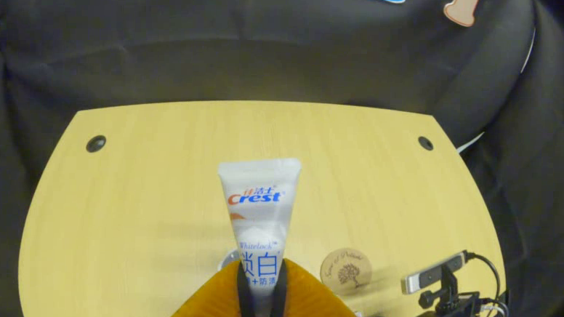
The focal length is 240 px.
far object the spot at pixel column 372, row 148 vs the spot at pixel column 131, row 148 - the spot at pixel column 372, row 148
the spot at pixel column 392, row 52-the spot at pixel column 340, row 236 closer to camera - the spot at pixel column 340, row 236
the spot at pixel column 251, row 198 z-depth - 102 mm
depth to the spot at pixel column 190, row 283 - 308 mm
viewer distance to the spot at pixel column 140, row 8 - 355 mm
